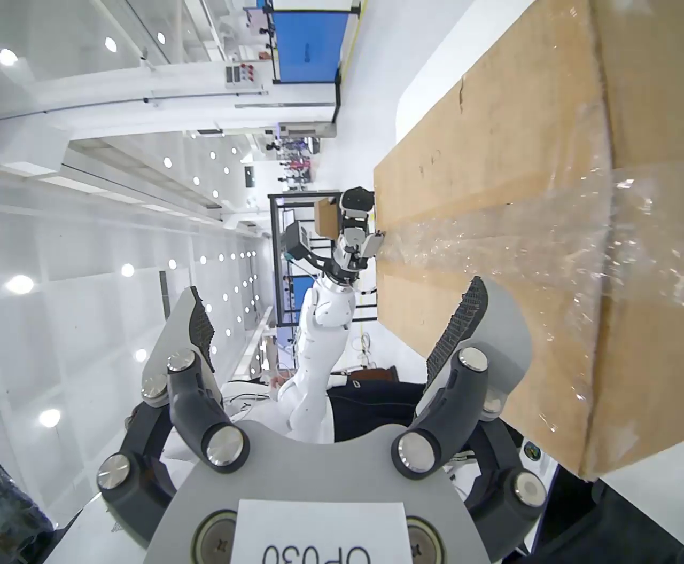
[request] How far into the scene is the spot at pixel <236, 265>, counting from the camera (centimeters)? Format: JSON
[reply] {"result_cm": 646.3}
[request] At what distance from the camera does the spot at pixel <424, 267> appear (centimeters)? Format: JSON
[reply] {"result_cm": 25.9}
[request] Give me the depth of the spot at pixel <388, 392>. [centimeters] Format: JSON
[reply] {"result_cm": 99.0}
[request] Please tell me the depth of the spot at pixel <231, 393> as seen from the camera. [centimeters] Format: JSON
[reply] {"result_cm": 114.5}
